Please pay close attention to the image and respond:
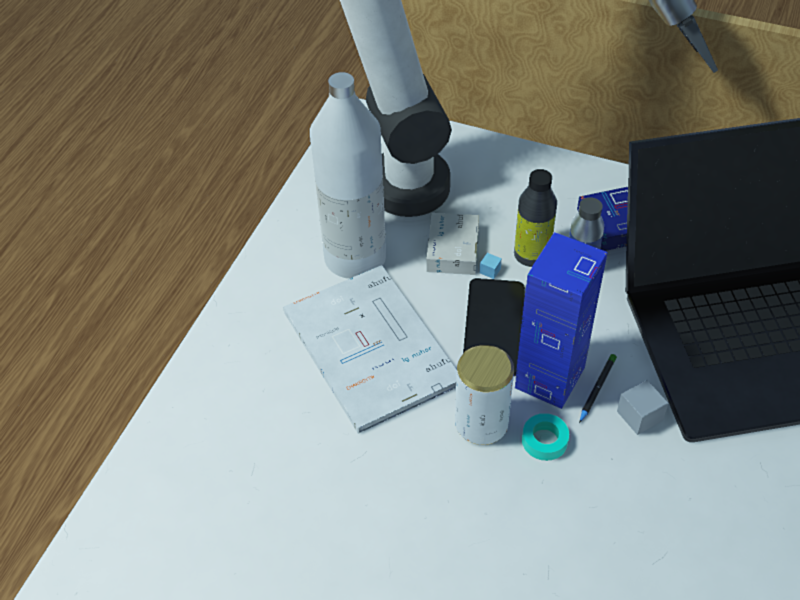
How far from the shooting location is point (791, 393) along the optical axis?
4.314 feet

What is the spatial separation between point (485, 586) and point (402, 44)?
664mm

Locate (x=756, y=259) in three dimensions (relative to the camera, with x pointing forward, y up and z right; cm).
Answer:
(142.7, 5.5, 48.2)

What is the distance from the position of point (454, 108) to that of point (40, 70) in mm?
1802

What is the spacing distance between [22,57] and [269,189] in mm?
1013

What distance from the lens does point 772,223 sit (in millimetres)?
1404

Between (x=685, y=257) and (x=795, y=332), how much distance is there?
0.17 metres

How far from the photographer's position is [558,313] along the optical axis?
1.19 m

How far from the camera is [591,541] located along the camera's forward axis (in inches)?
47.53

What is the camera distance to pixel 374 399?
1.32 metres

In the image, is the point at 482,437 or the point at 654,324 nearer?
the point at 482,437

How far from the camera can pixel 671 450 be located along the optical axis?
1281mm

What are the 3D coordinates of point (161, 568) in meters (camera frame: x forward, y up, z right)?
(1.197, -0.304, -0.270)

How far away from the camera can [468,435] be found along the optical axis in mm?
1279

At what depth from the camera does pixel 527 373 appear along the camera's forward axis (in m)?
1.30

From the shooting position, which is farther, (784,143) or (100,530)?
(784,143)

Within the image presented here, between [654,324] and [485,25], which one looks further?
[485,25]
